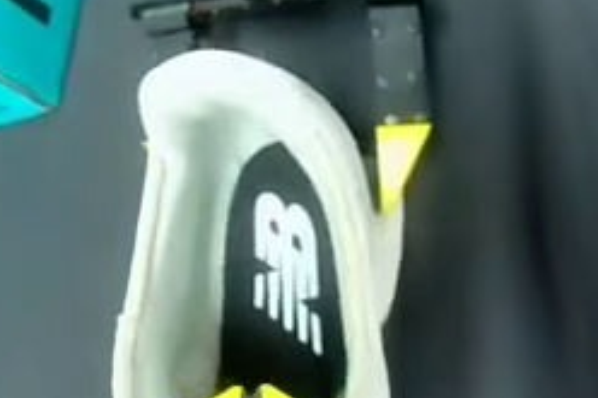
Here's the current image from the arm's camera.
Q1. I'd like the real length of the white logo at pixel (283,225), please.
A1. roughly 5.0 centimetres

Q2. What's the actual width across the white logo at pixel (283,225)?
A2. roughly 2.3 centimetres

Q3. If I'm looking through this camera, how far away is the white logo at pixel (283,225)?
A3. roughly 19.7 centimetres

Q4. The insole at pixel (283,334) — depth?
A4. roughly 18.7 centimetres

